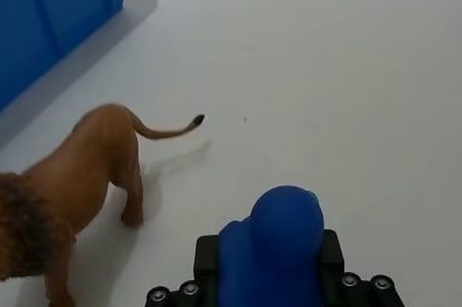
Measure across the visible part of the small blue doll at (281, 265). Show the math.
Actual size ~ 3.3 cm
Endpoints: (218, 264), (316, 267)
Size in pixels = sqrt((316 - 218)**2 + (267 - 264)**2) = 98 px
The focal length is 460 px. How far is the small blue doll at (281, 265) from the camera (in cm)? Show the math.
Depth = focal length * actual size / size in pixels = 460 * 3.3 / 98 = 15.5 cm
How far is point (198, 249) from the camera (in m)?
0.161
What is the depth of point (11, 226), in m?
0.127
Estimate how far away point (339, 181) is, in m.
0.216
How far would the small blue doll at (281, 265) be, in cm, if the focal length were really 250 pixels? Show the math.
Depth = focal length * actual size / size in pixels = 250 * 3.3 / 98 = 8.4 cm
